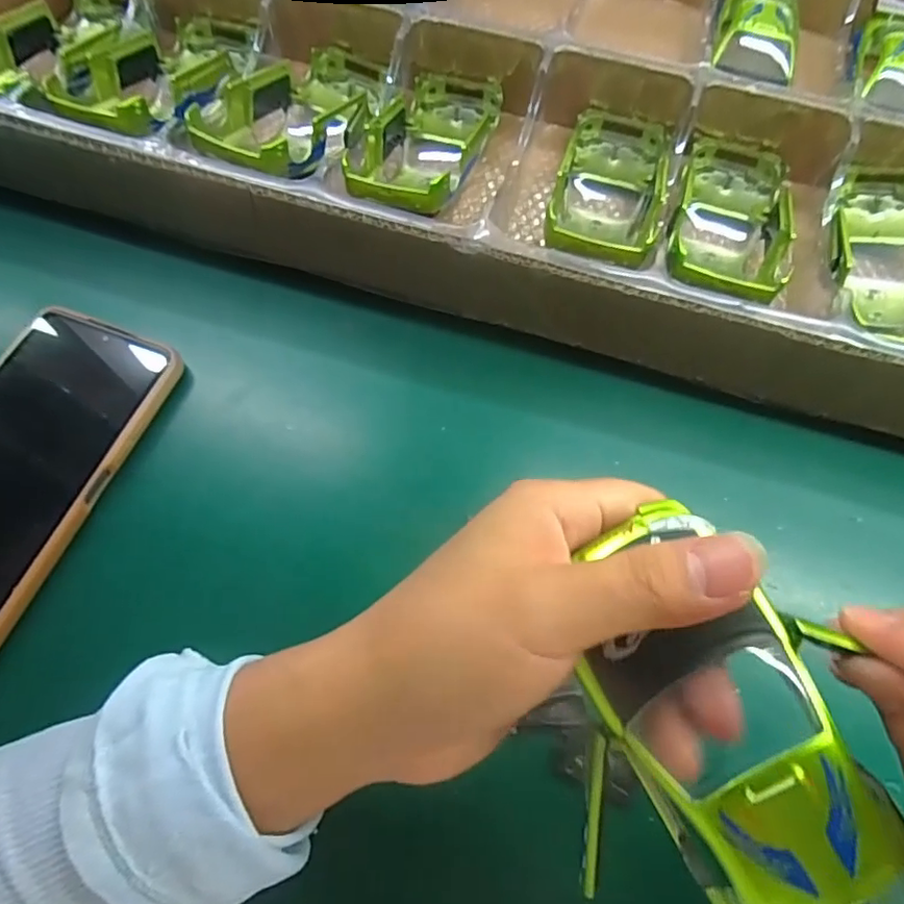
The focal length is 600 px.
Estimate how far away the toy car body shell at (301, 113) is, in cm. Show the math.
Opposite edges: (192, 142), (386, 69)
True size ≈ 11.6 cm
Size in pixels = √((386 − 192)² + (142 − 69)²) = 207 px
Distance = focal length × true size ÷ size in pixels = 600 × 11.6 ÷ 207 = 33.6 cm
